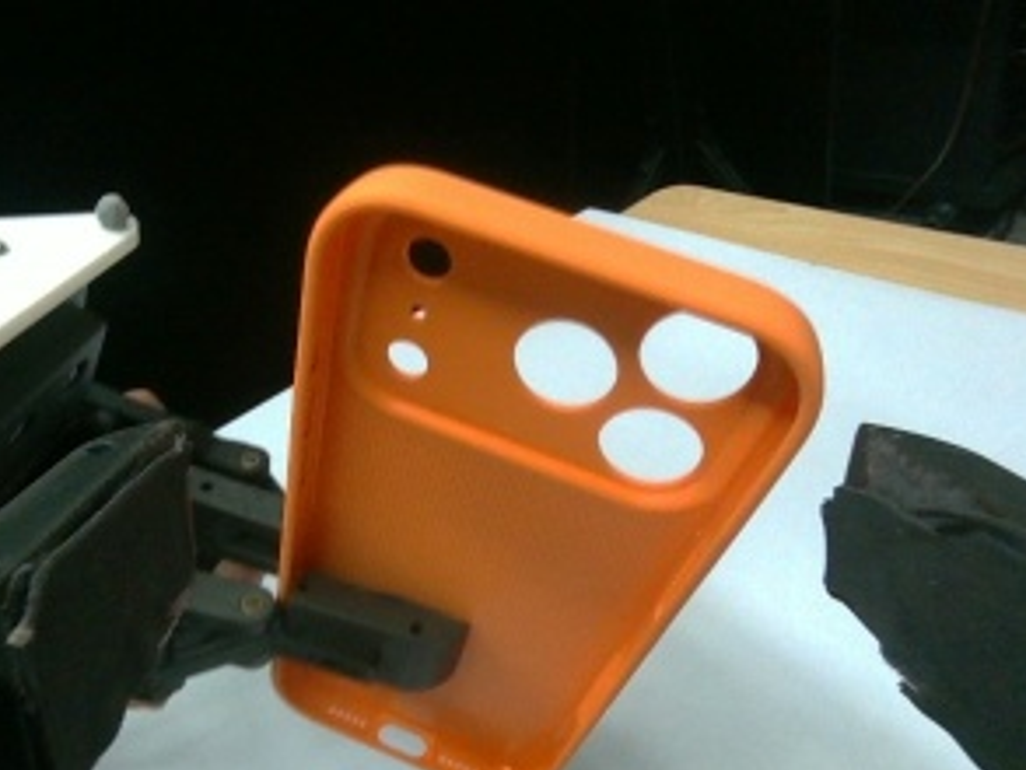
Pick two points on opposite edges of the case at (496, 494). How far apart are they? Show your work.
True size ≈ 7.5 cm
Edge pixels: (292, 421), (704, 568)
Size in the image = √((704 − 292)² + (568 − 421)²) = 437 px
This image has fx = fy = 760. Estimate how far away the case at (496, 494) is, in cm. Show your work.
Distance from the camera = focal length × true size ÷ size in the image = 760 × 7.5 ÷ 437 = 13.0 cm
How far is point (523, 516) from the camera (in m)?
0.140
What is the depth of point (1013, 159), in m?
1.442
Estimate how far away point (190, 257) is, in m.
0.969
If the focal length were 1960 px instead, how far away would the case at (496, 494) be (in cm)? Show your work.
Distance from the camera = focal length × true size ÷ size in the image = 1960 × 7.5 ÷ 437 = 33.6 cm
